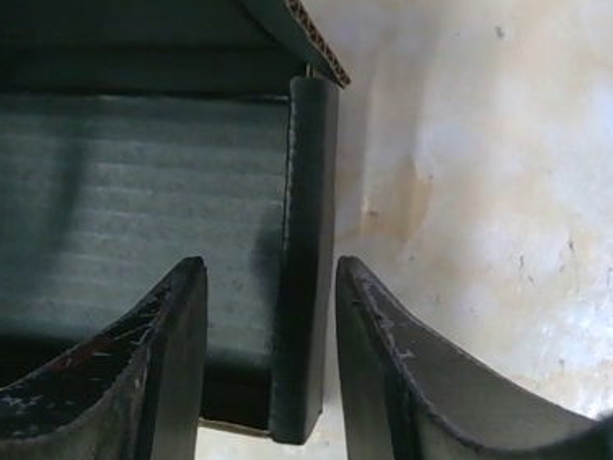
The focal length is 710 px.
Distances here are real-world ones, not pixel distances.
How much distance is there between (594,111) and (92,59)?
0.119m

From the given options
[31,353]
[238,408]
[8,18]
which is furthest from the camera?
[31,353]

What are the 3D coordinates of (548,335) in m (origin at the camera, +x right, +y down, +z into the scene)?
(0.056, 0.024, 0.166)

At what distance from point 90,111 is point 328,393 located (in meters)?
0.095

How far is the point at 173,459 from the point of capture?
0.328 ft

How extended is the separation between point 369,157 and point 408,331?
0.251 feet

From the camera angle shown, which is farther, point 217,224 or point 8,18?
point 217,224

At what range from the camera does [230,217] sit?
17.5 centimetres

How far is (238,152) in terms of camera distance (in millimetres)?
174

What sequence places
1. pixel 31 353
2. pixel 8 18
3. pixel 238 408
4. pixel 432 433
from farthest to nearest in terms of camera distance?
1. pixel 31 353
2. pixel 238 408
3. pixel 8 18
4. pixel 432 433

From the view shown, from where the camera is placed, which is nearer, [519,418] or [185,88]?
[519,418]

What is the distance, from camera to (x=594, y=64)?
0.524 feet

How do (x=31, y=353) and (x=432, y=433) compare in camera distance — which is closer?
(x=432, y=433)

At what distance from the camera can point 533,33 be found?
0.532ft

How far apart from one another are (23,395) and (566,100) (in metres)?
0.132

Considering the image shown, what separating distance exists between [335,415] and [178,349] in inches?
3.34

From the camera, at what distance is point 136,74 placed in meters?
0.170

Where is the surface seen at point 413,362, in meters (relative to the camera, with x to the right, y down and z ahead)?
(0.014, 0.017, 0.092)

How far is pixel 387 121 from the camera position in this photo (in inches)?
6.76

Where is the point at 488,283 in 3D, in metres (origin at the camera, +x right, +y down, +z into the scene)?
(0.043, 0.012, 0.168)

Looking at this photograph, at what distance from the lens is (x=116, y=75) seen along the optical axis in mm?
171

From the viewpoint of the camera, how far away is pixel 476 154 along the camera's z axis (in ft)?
0.548

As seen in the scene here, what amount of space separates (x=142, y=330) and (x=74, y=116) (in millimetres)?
100
